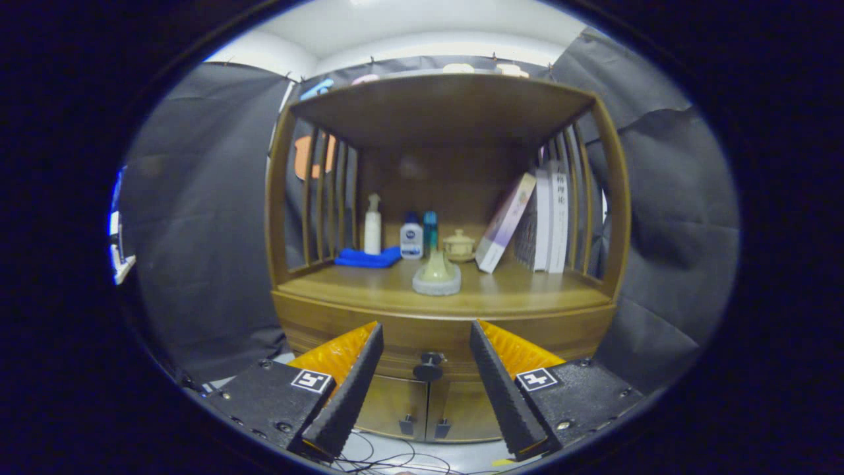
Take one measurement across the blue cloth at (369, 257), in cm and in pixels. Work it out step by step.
Physical size ≈ 15.5 cm
Opposite edges: (335, 259), (399, 256)
Apparent size = √((399 - 335)² + (259 - 256)²) = 64 px
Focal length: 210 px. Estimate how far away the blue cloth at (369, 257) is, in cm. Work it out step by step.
Distance = focal length × physical size / apparent size = 210 × 15.5 / 64 = 50.9 cm
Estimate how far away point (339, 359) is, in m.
0.089
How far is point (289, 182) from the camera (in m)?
0.887
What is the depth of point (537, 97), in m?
0.240
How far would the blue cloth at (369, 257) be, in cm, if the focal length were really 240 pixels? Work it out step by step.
Distance = focal length × physical size / apparent size = 240 × 15.5 / 64 = 58.1 cm
